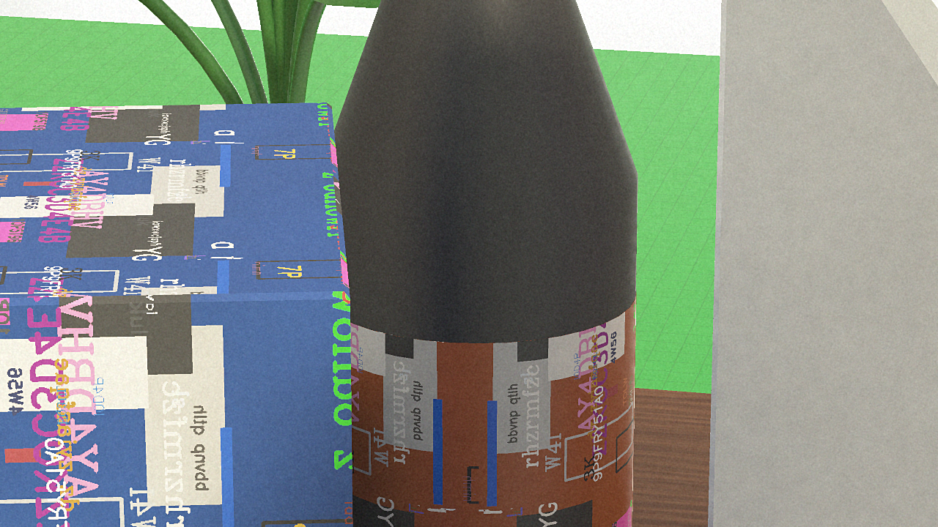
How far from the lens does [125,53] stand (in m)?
5.014

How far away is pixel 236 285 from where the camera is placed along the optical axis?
41.6cm

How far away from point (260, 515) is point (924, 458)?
0.120 m

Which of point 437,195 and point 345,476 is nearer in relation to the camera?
point 345,476

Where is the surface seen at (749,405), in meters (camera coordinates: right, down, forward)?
(0.042, 0.021, 0.490)

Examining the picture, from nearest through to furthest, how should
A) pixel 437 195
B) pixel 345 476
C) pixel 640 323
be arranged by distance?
pixel 345 476
pixel 437 195
pixel 640 323

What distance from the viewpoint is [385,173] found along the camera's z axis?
588 mm

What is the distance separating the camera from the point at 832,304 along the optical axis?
485 mm

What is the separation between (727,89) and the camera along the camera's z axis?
1.556 ft

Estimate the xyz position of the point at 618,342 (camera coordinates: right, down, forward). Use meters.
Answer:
(0.028, 0.015, 0.605)

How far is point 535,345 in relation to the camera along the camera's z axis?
1.939 feet

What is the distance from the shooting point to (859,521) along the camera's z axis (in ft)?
1.629

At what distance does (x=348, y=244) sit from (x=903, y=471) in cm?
13.9

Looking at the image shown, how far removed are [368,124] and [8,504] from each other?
0.610 feet

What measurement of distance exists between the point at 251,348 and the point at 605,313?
0.192 metres

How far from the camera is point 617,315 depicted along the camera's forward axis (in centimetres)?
60.3

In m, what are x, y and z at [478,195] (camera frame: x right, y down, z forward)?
(0.002, -0.012, 0.582)

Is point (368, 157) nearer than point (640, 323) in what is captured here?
Yes

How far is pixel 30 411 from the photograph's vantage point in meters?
0.416

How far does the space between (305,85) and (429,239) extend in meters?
0.206

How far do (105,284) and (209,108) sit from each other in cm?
8.4

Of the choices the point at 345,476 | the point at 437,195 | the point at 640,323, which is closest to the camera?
the point at 345,476
